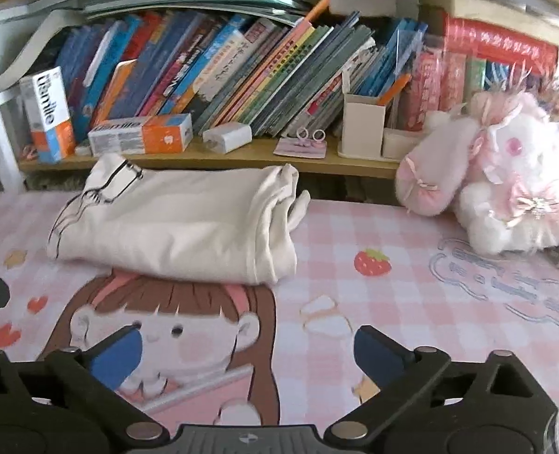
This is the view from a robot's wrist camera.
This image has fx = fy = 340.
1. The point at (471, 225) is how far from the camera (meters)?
0.338 m.
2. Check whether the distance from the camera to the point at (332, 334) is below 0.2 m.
No.
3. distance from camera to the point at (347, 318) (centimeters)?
28.3 cm.
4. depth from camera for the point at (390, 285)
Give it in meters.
0.315 m.
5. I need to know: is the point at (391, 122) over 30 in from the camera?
No.
